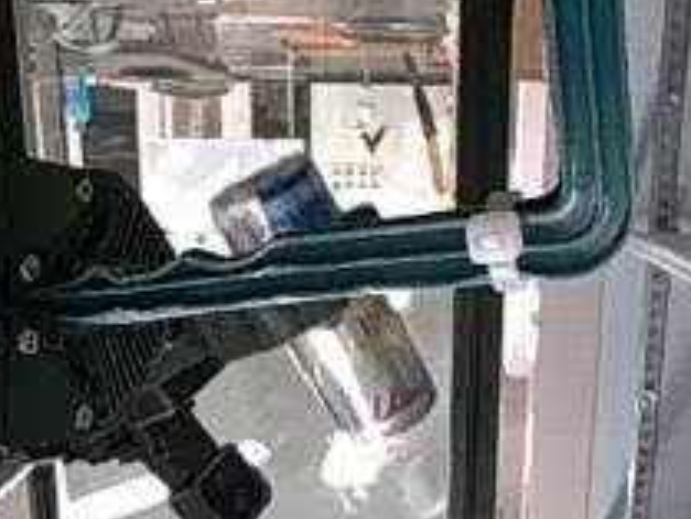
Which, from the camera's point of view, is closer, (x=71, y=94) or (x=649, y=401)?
(x=649, y=401)

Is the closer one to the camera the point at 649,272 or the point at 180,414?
the point at 180,414

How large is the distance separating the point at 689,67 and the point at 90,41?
564mm

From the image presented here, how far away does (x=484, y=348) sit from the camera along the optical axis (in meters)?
0.560

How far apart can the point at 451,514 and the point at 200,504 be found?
0.254 metres

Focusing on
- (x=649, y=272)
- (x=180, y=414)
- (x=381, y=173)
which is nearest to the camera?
(x=180, y=414)

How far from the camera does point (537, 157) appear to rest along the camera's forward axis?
586 mm

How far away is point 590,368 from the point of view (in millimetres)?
545

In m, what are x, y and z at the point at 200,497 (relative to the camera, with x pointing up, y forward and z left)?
(-0.140, 0.419, 0.085)

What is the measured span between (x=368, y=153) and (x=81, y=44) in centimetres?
32.2

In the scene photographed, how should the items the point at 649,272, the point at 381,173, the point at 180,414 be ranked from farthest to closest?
the point at 381,173
the point at 649,272
the point at 180,414

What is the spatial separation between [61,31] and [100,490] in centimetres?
49.3

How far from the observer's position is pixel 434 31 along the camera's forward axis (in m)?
0.634

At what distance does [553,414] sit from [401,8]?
0.376 metres

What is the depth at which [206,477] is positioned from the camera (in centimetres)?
42.6

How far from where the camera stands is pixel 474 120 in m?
0.556

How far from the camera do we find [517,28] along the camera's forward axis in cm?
54.5

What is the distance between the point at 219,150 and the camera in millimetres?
725

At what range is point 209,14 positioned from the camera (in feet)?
2.331

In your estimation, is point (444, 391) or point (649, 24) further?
point (444, 391)

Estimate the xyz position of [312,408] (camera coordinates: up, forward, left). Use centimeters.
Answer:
(-14.2, 67.9, 3.0)

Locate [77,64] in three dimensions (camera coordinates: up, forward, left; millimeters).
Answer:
(197, 760, 270)

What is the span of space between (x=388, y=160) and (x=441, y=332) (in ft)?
0.553
